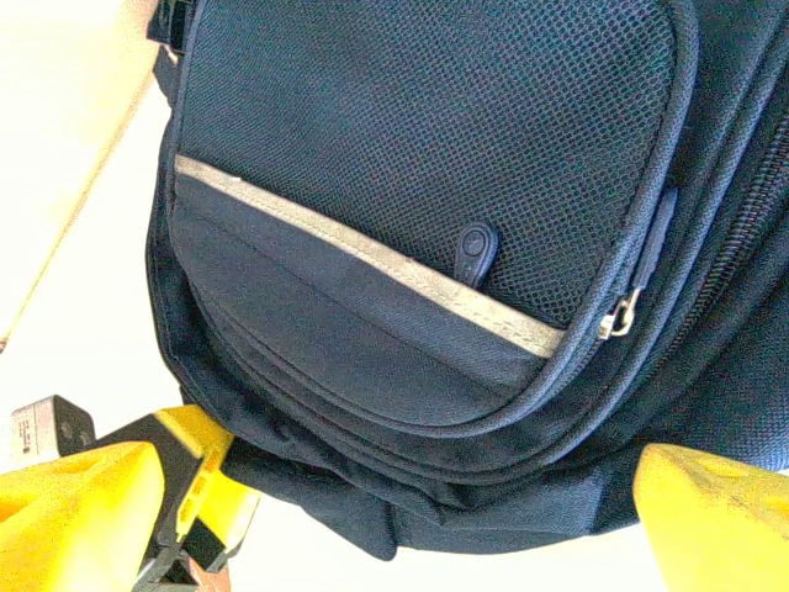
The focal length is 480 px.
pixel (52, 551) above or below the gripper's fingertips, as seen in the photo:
below
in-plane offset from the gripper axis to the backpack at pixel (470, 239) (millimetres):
right by 23, up by 19
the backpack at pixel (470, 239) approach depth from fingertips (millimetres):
78
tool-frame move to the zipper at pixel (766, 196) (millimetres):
right by 93, up by 40, forward by 52
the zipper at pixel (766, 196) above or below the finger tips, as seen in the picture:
above
